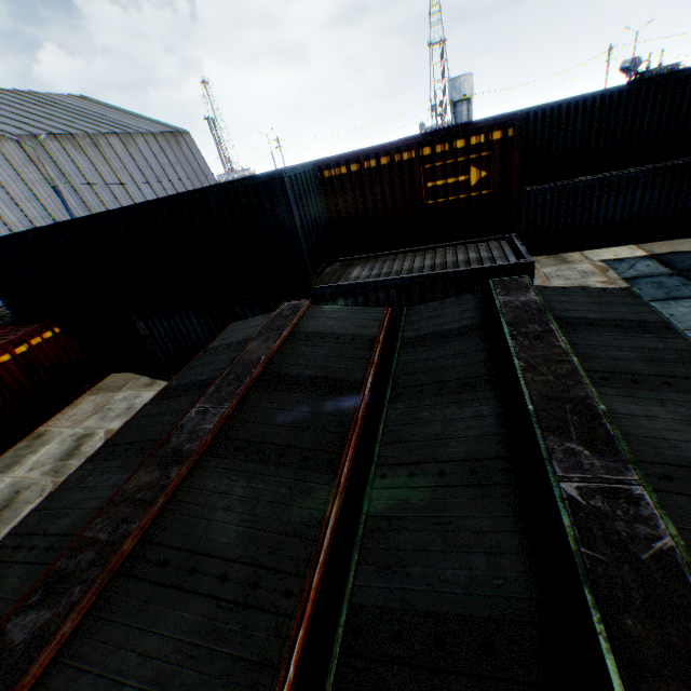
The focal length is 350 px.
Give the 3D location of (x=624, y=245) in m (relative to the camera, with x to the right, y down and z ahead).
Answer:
(12.16, -4.35, 15.05)

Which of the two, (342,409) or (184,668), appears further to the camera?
(342,409)

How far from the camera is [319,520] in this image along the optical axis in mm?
2826

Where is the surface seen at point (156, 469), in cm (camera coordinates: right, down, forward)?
(-179, 117, 326)

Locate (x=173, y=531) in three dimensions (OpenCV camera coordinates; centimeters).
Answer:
(-141, 152, 283)

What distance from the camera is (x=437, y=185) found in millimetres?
9867

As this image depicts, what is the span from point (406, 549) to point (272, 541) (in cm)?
104

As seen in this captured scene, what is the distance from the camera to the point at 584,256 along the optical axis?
590 inches

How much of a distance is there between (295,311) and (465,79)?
229 feet

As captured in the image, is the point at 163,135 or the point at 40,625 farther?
the point at 163,135

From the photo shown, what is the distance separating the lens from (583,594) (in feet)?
5.86

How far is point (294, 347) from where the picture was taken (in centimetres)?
521

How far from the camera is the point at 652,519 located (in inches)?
78.7

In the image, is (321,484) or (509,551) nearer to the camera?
(509,551)

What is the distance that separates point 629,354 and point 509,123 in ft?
25.6

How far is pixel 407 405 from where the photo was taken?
3764 millimetres

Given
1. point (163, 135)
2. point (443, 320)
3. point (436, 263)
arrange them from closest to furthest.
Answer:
point (443, 320)
point (436, 263)
point (163, 135)

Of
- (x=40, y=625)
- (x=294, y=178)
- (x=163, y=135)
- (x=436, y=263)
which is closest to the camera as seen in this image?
(x=40, y=625)

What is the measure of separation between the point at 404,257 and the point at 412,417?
796 cm

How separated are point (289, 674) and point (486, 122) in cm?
1099

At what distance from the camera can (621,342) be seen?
12.5ft

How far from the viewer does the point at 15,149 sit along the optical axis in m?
22.4

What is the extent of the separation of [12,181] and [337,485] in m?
30.3
